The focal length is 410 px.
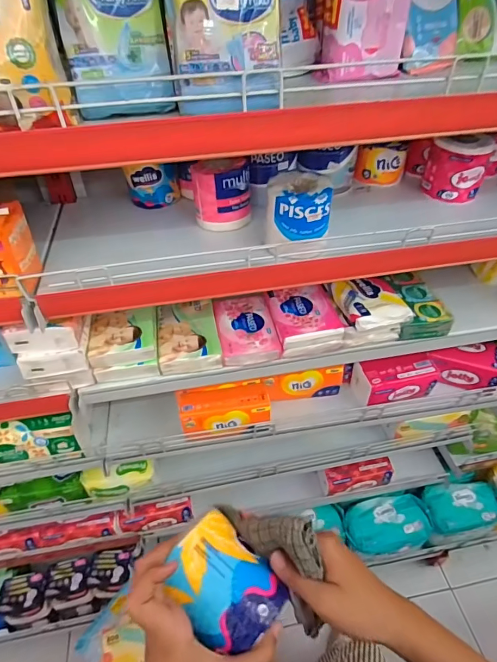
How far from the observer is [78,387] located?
69.8 cm

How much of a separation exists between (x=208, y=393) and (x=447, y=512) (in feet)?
2.800

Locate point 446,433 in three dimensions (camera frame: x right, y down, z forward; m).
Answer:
(0.487, 0.253, 1.015)

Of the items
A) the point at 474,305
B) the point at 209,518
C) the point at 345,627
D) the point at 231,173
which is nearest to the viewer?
the point at 345,627

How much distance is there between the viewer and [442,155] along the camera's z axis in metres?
0.703

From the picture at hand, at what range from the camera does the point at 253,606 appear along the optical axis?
0.327 m

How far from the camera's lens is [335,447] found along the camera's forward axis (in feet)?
3.506

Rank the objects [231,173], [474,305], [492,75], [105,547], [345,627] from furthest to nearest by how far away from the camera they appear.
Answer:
1. [105,547]
2. [474,305]
3. [492,75]
4. [231,173]
5. [345,627]

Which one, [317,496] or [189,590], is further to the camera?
[317,496]

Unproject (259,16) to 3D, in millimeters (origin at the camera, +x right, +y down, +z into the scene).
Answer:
(11, -313, 409)

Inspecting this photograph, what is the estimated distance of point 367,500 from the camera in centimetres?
122.1

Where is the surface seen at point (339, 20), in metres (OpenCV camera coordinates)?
(0.116, -0.396, 0.525)

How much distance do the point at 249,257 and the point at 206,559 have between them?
0.368 metres

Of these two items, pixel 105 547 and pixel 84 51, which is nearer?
pixel 84 51

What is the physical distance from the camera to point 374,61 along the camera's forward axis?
55.8cm

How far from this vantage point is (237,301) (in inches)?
31.79

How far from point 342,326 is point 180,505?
682 mm

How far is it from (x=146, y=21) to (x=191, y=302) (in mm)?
459

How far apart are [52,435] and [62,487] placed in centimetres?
21.2

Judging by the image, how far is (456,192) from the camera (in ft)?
2.345

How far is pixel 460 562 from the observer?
4.785 ft

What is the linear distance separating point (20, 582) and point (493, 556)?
1528 mm

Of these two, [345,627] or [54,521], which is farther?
[54,521]
